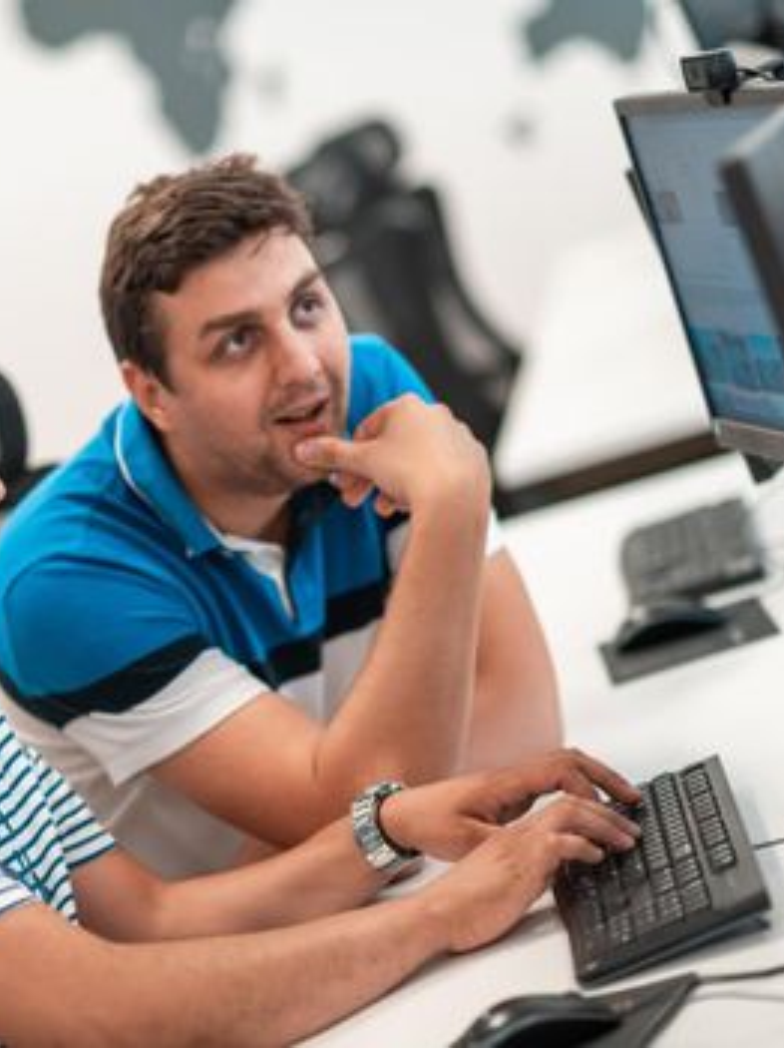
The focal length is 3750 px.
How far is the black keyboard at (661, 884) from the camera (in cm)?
237.3
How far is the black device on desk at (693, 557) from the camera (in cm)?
323.1
